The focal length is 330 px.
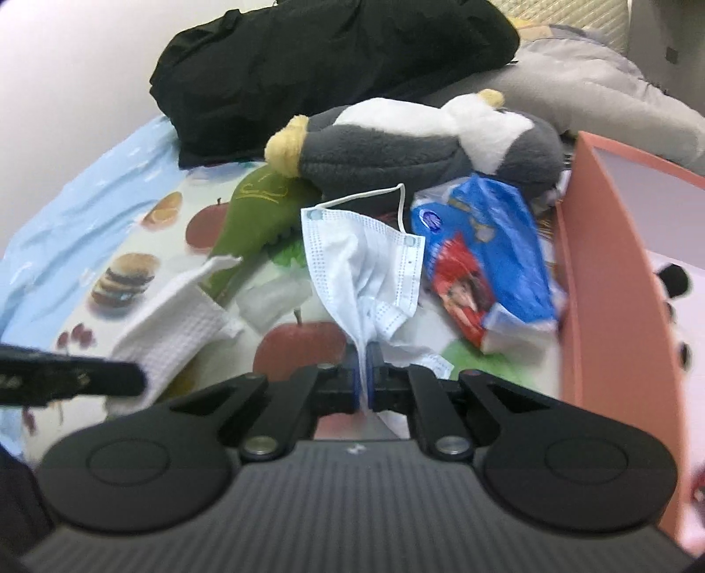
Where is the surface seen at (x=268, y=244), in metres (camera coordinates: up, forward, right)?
(0.030, 0.327, -0.091)

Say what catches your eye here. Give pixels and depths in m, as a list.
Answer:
- blue tissue packet (480, 260): 0.248 m
- salmon-pink box (608, 282): 0.162 m
- grey-and-white plush penguin (419, 141): 0.276 m
- pale blue pleated face mask (366, 265): 0.162 m

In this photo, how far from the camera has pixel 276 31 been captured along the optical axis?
42.2 centimetres

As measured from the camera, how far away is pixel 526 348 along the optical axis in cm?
21.6

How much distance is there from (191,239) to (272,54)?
12.42 inches

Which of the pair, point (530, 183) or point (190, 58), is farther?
point (190, 58)

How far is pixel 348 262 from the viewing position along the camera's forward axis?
15.7 centimetres

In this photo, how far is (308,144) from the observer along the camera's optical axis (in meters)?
0.275

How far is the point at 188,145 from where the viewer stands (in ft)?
1.581

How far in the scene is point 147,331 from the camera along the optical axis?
143 millimetres

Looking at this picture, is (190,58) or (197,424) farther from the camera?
(190,58)

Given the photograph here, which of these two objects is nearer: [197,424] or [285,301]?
[197,424]

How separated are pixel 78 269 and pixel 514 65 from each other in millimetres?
720

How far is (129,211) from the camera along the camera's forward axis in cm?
40.4

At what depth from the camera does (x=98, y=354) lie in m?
0.235

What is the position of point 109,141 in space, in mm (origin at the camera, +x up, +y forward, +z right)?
(544, 978, -1019)

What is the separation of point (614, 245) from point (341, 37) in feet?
1.539

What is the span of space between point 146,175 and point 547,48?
124.9 cm
